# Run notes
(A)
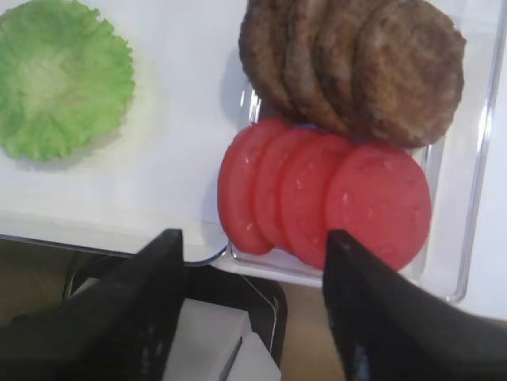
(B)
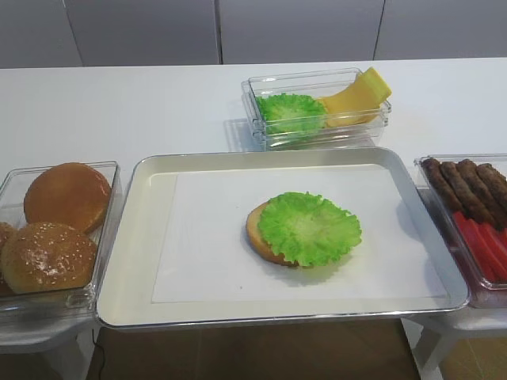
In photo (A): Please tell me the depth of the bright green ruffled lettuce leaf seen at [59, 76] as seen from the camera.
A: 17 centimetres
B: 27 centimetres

B: 27 centimetres

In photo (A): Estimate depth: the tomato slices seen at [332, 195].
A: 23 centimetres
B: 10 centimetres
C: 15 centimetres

A: 23 centimetres

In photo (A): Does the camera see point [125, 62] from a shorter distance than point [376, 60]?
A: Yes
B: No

B: No

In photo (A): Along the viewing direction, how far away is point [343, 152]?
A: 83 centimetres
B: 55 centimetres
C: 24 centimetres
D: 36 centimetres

C: 24 centimetres

